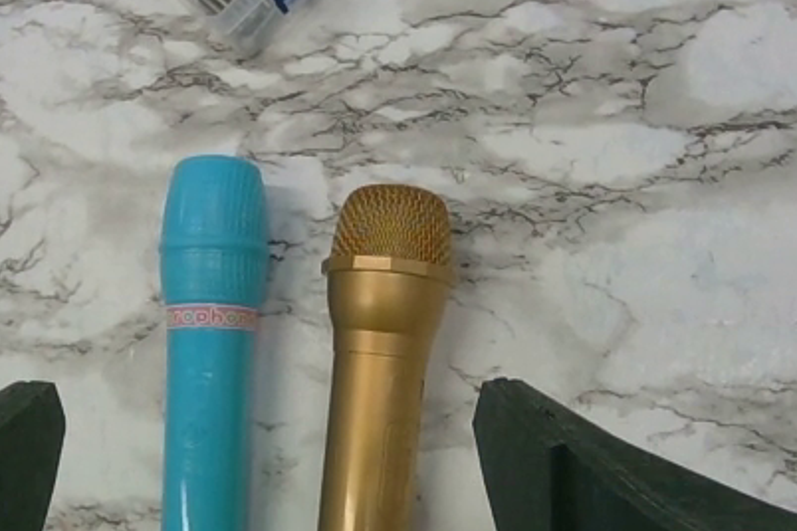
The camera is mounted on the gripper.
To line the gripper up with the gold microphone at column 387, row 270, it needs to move 4 cm to the right.
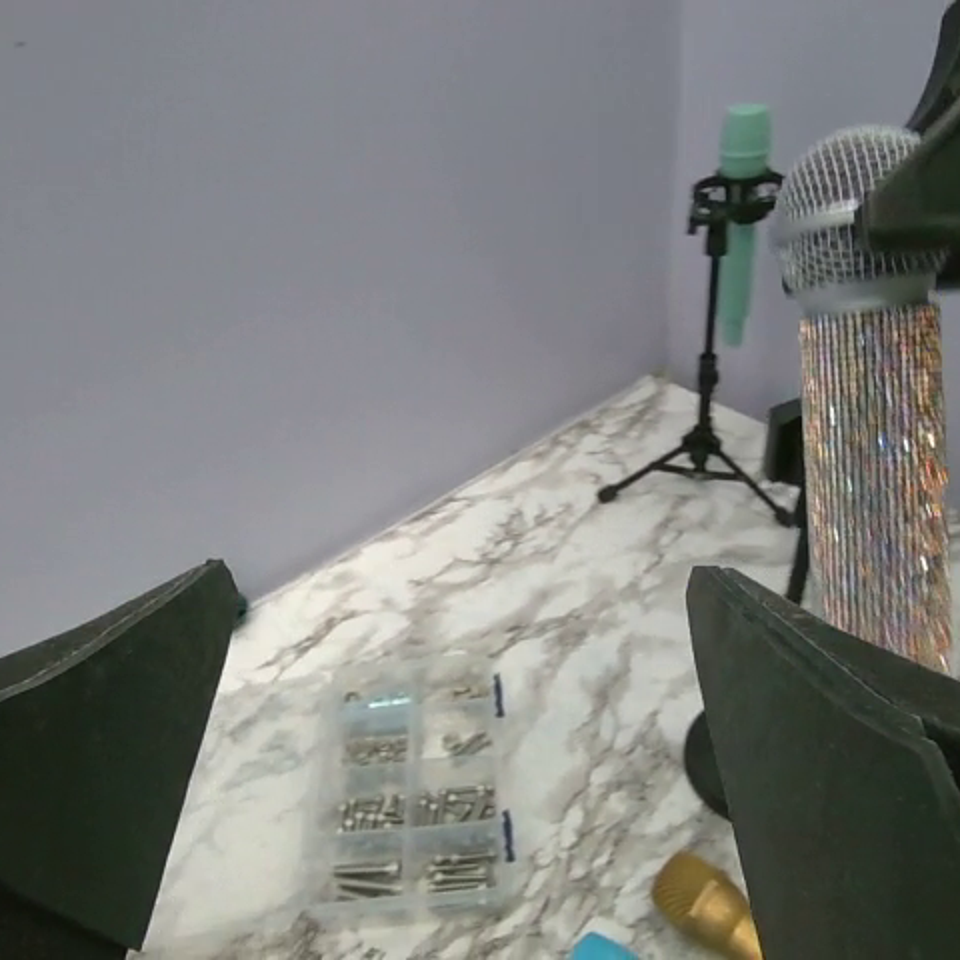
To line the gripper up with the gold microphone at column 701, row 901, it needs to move 13 cm to the right.
